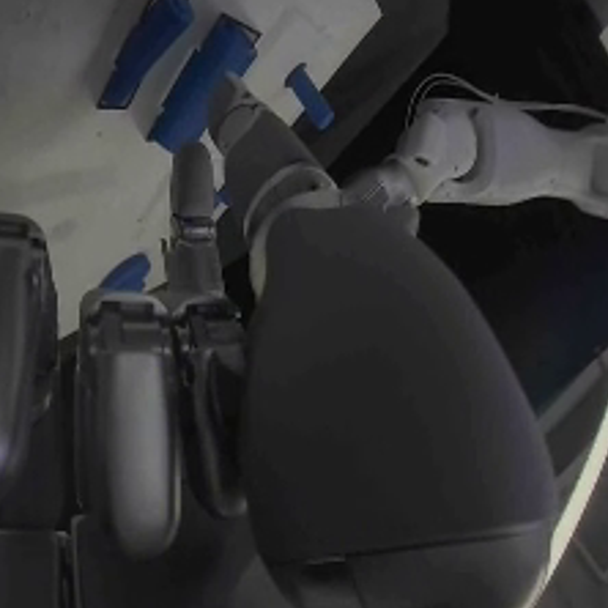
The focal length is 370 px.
**Question:** Taking point 102,47 as the closer one, how much farther is point 414,53?
A: 940 mm
B: 442 mm
**Answer:** B

**Question:** Taking point 50,146 as the closer one, how much farther is point 121,239?
A: 142 mm
B: 74 mm
**Answer:** A

**Question:** Taking point 45,190 as the closer one, how much farther is point 499,121?
A: 286 mm
B: 177 mm
C: 110 mm
**Answer:** A

**Question:** Quick one: depth of point 349,36?
A: 323 mm
B: 168 mm
**Answer:** A

